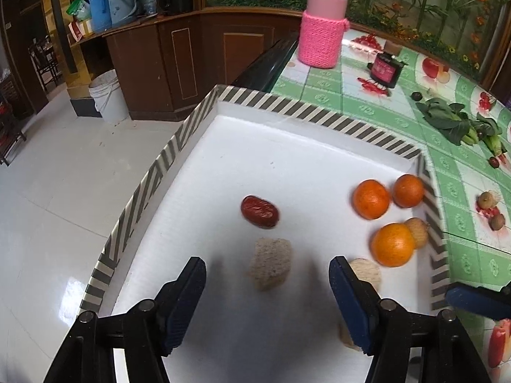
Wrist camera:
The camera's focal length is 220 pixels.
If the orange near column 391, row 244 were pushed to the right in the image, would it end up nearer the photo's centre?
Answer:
No.
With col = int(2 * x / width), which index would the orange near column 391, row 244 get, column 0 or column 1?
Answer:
Column 1.
